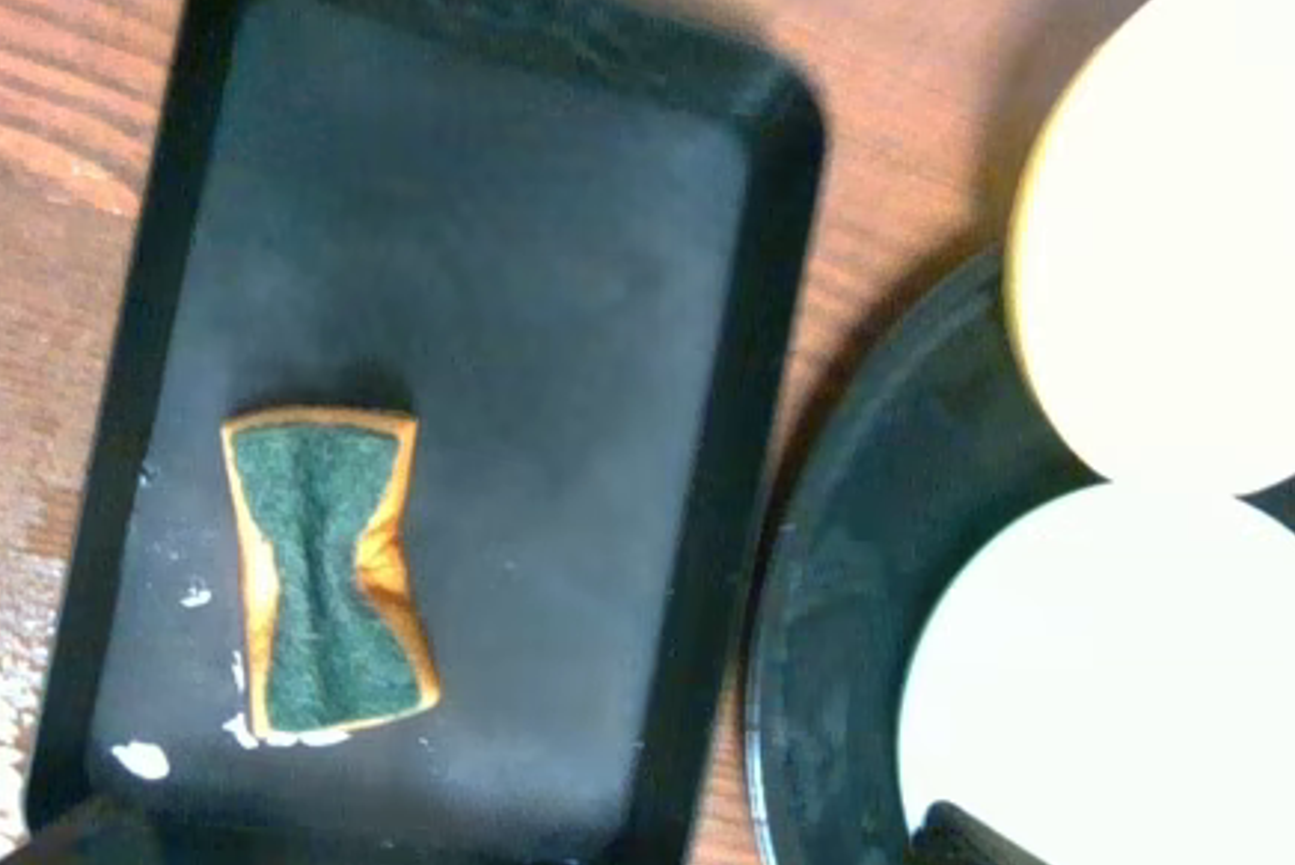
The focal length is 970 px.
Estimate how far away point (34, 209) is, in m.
0.278
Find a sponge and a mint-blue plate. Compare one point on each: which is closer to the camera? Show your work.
Sponge: at (331, 575), depth ~ 27.6 cm
Mint-blue plate: at (1133, 717), depth ~ 36.9 cm
Compare the depths: 27.6 < 36.9
Closer to the camera: sponge
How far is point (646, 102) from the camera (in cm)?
31.6
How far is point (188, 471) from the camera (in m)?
0.289
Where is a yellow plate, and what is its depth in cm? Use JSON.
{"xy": [1251, 209], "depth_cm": 33.1}
